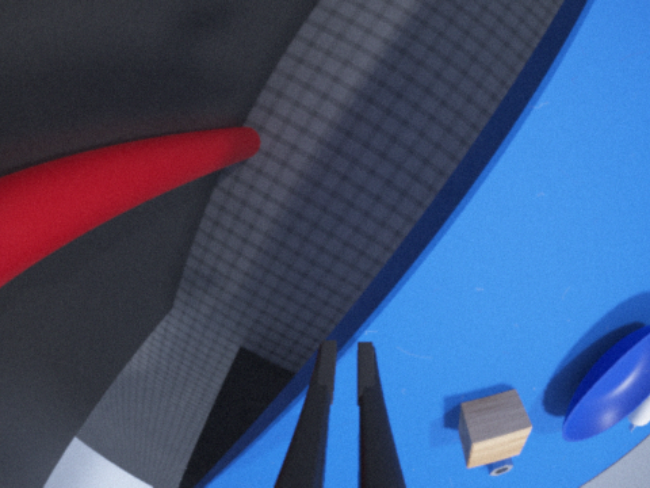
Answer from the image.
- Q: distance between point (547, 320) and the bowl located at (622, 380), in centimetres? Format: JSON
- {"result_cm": 13.1}
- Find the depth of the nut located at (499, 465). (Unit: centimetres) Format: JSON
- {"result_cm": 16.3}
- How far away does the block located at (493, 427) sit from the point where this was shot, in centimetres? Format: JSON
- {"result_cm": 11.7}
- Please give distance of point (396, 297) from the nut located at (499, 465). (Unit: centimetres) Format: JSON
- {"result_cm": 19.8}
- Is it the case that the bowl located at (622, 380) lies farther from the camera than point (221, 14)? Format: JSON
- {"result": false}
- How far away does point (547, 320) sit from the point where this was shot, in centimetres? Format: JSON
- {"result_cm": 11.4}
